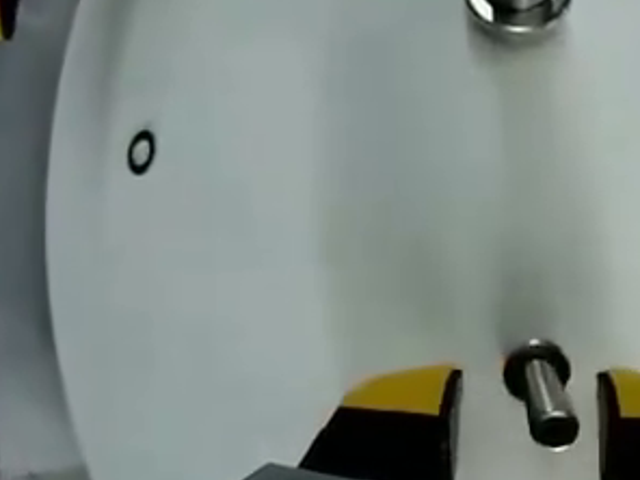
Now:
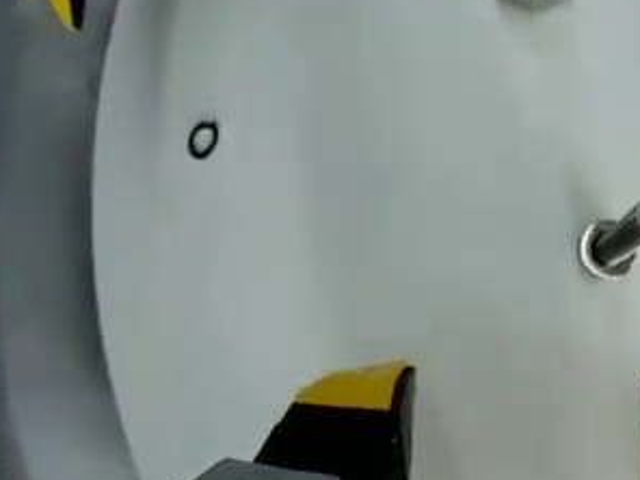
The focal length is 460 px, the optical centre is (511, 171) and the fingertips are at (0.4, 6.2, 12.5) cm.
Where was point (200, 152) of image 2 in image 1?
[138, 166]
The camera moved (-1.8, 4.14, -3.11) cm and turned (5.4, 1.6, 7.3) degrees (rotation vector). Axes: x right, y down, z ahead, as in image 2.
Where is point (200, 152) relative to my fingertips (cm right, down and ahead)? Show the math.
Same point in image 1: (138, 166)
Lens distortion: too large to triangulate
Estimated depth ≈ 17.1 cm
Right of the camera ≈ -13.9 cm
Down from the camera ≈ -0.9 cm
From the fingertips = (right, down, depth) − fingertips = (-13.9, -0.9, 17.1) − (0.4, 6.2, 12.5) = (-14.3, -7.1, 4.6) cm
Would the fingertips close on that exact spot? no
